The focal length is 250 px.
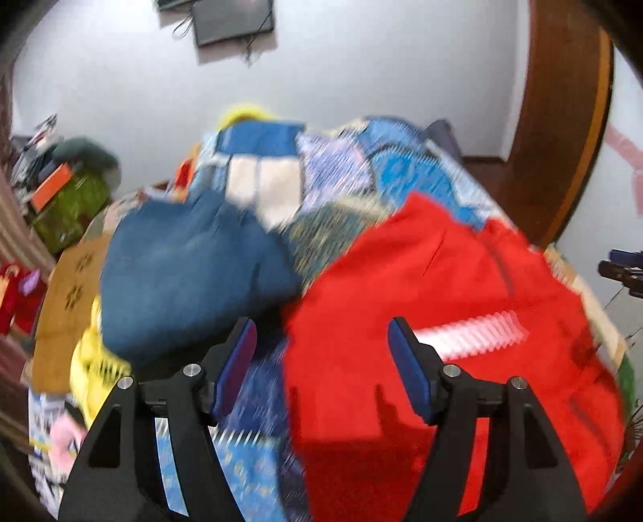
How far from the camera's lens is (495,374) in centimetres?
18.8

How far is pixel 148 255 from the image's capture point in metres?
0.244

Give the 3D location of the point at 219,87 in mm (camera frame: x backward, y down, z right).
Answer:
(-949, -869, -525)

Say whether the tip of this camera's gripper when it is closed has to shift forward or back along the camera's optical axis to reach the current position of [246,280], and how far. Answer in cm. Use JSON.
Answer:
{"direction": "forward", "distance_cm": 7.5}

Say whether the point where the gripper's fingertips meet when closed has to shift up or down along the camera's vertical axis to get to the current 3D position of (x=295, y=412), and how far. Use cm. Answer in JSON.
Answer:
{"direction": "down", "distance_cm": 10.4}

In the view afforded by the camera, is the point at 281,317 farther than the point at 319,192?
No

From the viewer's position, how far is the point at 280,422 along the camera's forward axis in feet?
0.751

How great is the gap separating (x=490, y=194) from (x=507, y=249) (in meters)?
1.418

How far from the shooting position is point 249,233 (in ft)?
0.907

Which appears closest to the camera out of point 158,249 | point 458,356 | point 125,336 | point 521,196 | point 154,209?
point 125,336

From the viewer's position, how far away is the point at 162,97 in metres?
0.870

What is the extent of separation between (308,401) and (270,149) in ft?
1.684

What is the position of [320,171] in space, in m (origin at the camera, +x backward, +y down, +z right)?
(-0.538, -0.199, -0.004)

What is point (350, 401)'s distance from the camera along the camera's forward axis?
0.191 metres

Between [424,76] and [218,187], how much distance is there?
4.681 feet

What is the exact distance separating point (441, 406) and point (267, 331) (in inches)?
9.36

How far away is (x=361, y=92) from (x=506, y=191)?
124.4cm

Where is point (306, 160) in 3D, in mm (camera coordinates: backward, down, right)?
(-541, -228, -38)

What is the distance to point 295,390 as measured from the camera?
20.2 cm

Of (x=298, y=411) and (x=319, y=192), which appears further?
(x=319, y=192)

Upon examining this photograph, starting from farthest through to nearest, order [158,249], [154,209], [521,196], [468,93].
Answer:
1. [521,196]
2. [468,93]
3. [154,209]
4. [158,249]

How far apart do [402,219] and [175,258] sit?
288 millimetres

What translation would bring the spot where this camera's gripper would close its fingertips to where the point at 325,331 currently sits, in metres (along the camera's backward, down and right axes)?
(-0.115, 0.040, 0.003)

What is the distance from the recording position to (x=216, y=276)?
0.208 m

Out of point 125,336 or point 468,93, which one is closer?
point 125,336

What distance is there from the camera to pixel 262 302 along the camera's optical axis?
8.08 inches

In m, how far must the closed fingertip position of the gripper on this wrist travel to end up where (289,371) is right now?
0.117
